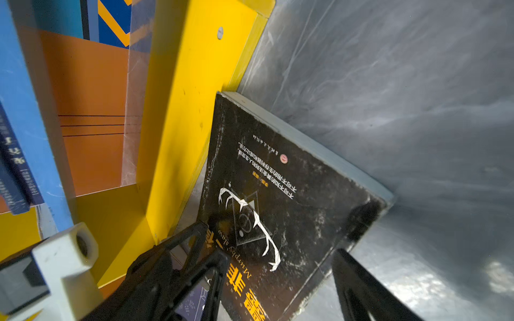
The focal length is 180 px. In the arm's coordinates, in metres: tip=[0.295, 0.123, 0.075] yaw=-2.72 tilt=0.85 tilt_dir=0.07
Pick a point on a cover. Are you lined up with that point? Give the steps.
Cover: at (292, 194)
Where the gripper would land if lowered straight down: (297, 222)
Error right in the picture ≈ -0.005 m
Error up in the picture ≈ 0.019 m
Picture right, in the arm's axes = (cos(yaw), sin(yaw)) = (cos(-2.72), sin(-2.72)) = (-0.912, -0.409)
Picture up, in the arm's axes = (-sin(yaw), cos(yaw)) = (0.409, -0.912)
Move = error right · picture right + error up · picture up = -0.005 · (-0.912, -0.409) + 0.019 · (0.409, -0.912) = (0.012, -0.015) m
Target = tip + move = (0.295, 0.123) + (0.012, -0.015) = (0.307, 0.108) m
Distance to move = √(0.012² + (-0.015)²) = 0.019 m
Lined up (within 0.02 m)? 0.019 < 0.02, so yes
